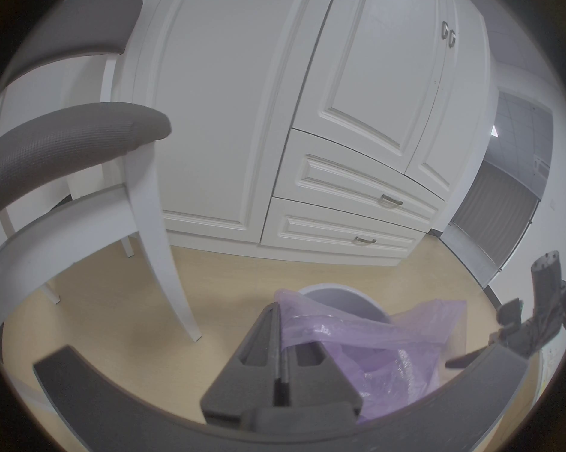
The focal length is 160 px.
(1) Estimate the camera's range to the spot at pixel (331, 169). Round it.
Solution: approximately 0.39 metres
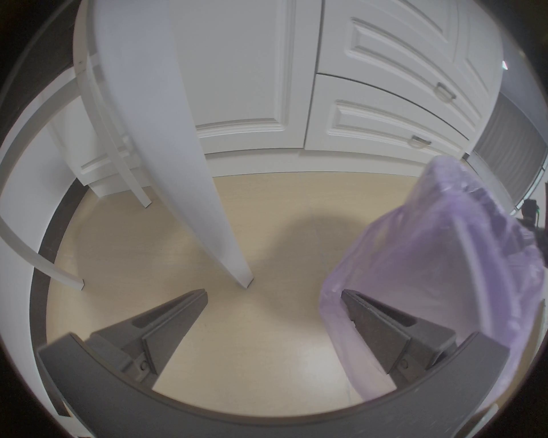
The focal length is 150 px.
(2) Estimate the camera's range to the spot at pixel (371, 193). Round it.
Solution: approximately 0.39 metres
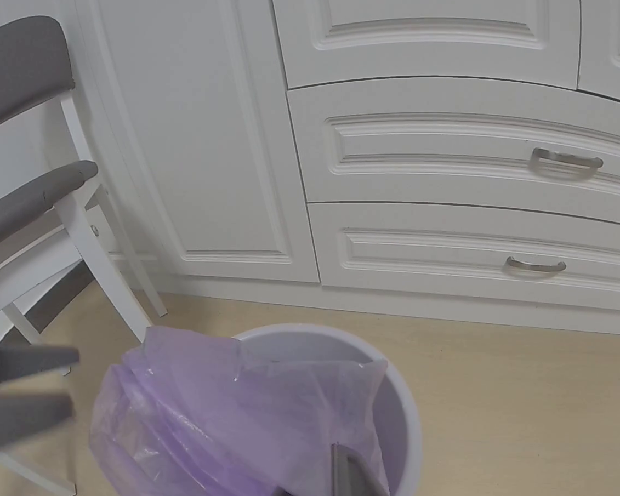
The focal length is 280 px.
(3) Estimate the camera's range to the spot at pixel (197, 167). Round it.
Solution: approximately 0.52 metres
